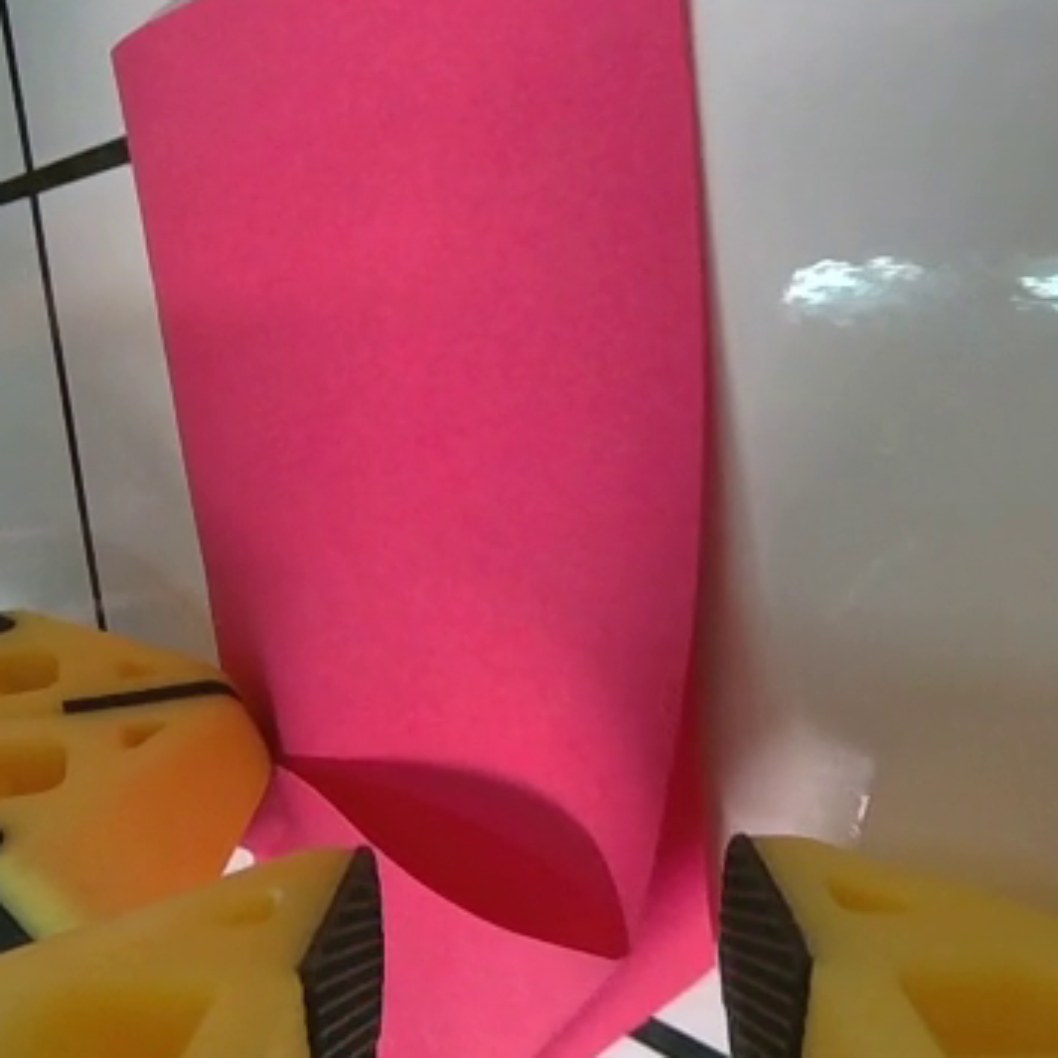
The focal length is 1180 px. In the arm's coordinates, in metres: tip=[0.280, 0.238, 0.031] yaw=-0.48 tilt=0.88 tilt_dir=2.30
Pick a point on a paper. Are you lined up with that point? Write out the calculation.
Paper: at (439, 338)
Going straight down, the gripper lands at: (718, 819)
Error right in the picture ~ -0.035 m
Error up in the picture ~ 0.041 m
Picture right, in the arm's axes = (cos(yaw), sin(yaw)) = (cos(-0.48), sin(-0.48)) = (0.887, -0.462)
Picture up, in the arm's axes = (-sin(yaw), cos(yaw)) = (0.462, 0.887)
Move = error right * picture right + error up * picture up = -0.035 * (0.887, -0.462) + 0.041 * (0.462, 0.887) = (-0.012, 0.053) m
Target = tip + move = (0.280, 0.238) + (-0.012, 0.053) = (0.268, 0.291) m
Distance to move = sqrt((-0.012)**2 + 0.053**2) = 0.054 m
Lined up (within 0.02 m)? 0.054 >= 0.02, so no
